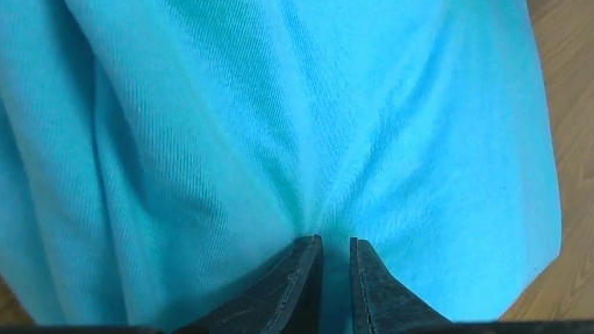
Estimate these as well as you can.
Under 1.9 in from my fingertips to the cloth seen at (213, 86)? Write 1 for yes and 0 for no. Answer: 0
